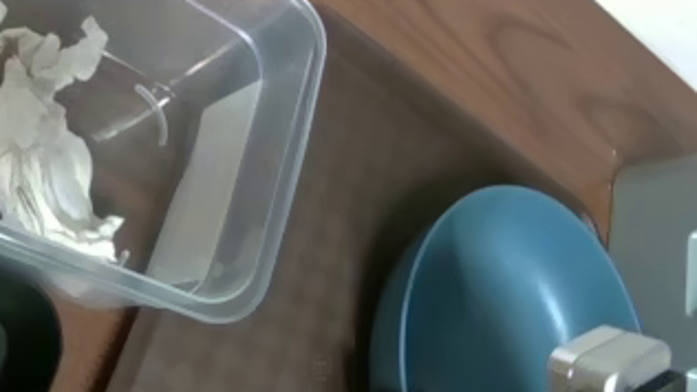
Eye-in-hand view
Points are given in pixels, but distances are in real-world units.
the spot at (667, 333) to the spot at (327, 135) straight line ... 26 cm
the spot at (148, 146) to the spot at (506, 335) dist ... 24 cm
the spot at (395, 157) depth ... 43 cm
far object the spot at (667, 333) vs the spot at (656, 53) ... The spot at (656, 53)
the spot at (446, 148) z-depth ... 46 cm
